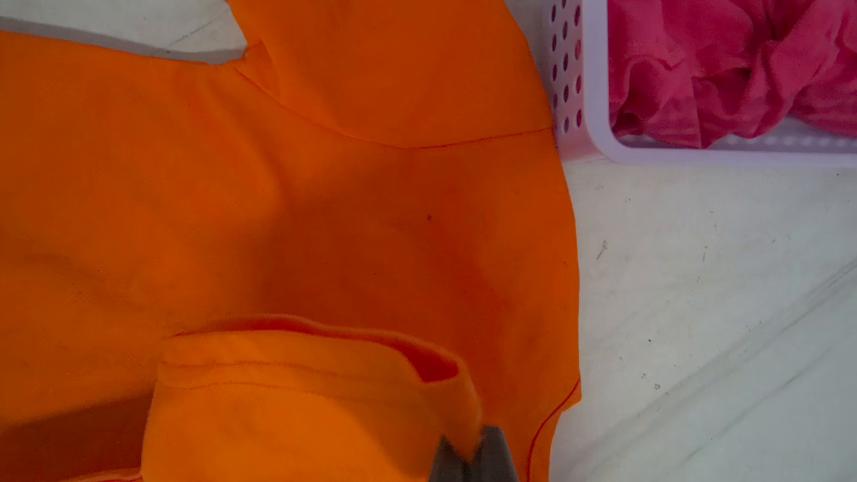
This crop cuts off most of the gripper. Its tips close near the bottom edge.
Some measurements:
Query: Is the orange cloth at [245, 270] right of the gripper or left of it?
(A) right
(B) left
Result: B
Query: How far past the fingertips, in the pointing direction, is the orange cloth?
(A) 0.11m
(B) 0.49m
(C) 0.05m
(D) 0.23m
Result: A
